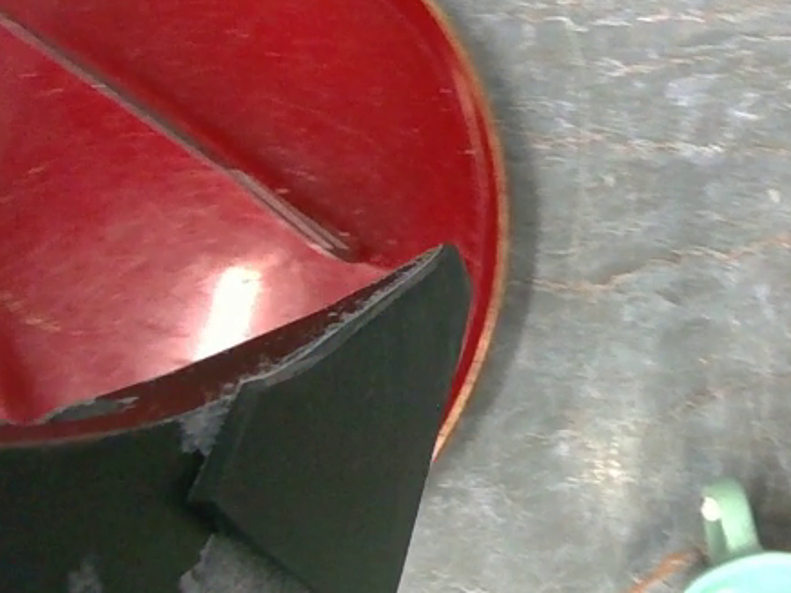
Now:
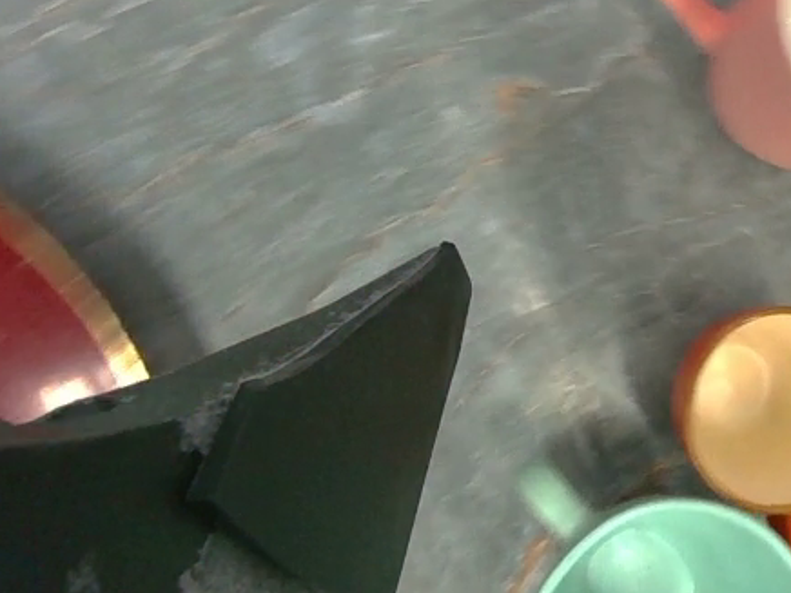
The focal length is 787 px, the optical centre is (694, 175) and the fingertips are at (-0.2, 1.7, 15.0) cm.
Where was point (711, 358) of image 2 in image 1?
out of view
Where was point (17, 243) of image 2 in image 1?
[478, 133]
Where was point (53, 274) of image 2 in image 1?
[486, 165]
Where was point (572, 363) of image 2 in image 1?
[767, 428]
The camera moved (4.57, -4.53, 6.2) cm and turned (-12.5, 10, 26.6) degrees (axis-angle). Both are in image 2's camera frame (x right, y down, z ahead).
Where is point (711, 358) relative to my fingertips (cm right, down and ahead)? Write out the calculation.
Match in image 1: out of view, so can't triangulate
Estimated depth ≈ 24.4 cm
Right of the camera = (x − centre x) × depth / focal length = (711 − 694) × 24.4 / 787 = 0.5 cm
Down from the camera = (y − centre y) × depth / focal length = (358 − 175) × 24.4 / 787 = 5.7 cm
From the fingertips = (right, down, depth) − fingertips = (0.5, 5.7, 24.4) − (-0.2, 1.7, 15.0) = (0.7, 4.0, 9.4) cm
Would the fingertips close on that exact spot? no
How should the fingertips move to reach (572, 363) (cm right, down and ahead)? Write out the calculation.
Match in image 1: (767, 428)
Lens distortion: small
Without the rotation = (767, 428) rotated by (12.5, -10, -26.6) degrees = (696, 227)
Shift in y = 227 − 363 = -136 px
Pixels from centre = 227 − 175 = 52 px
Depth = (focal length × move down − pixels from centre × move ahead) / shift = (787 × (-4.53) − 52 × 6.2) / (-136) = (-3565.11 − 322.4) / (-136) = -3887.51 / (-136) = 28.6 cm
Right of the camera = (x − centre x) × depth / focal length = (572 − 694) × 28.6 / 787 = -4.4 cm
Down from the camera = (y − centre y) × depth / focal length = (363 − 175) × 28.6 / 787 = 6.8 cm
From the fingertips = (right, down, depth) − fingertips = (-4.4, 6.8, 28.6) − (-0.2, 1.7, 15.0) = (-4.2, 5.1, 13.6) cm
Would the fingertips close on that exact spot? no
